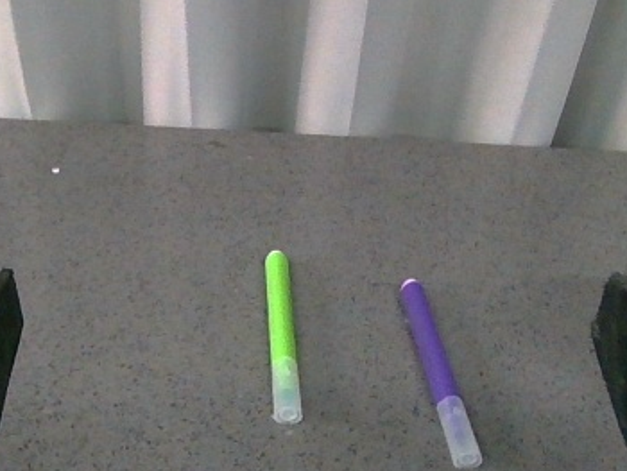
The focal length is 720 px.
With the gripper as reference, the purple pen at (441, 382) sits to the right.
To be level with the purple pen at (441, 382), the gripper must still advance 21.6 centimeters.
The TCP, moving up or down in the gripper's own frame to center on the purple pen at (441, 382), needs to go 25.5 centimeters down.
